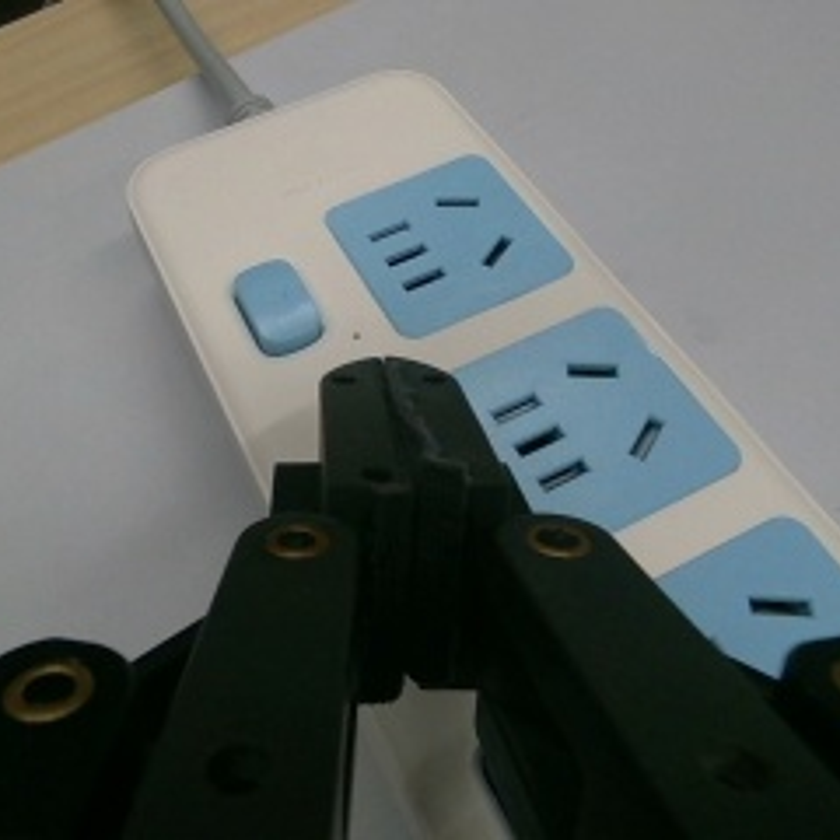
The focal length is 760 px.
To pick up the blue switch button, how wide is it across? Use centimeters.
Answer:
1.1 cm
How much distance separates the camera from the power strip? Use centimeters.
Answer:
14.0 cm
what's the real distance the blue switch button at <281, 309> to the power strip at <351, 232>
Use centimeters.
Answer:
2.2 cm
